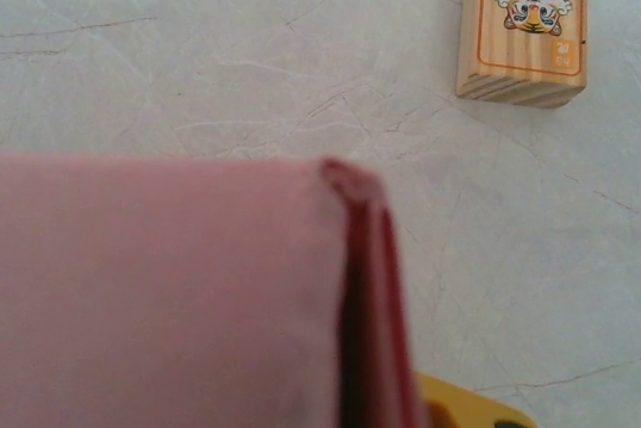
viewer distance to the small tan wooden block located at (x=524, y=1) = 12.1 cm
the small tan wooden block located at (x=524, y=1) alignment move from the gripper's centerline = 5.4 cm to the right; 6.5 cm up
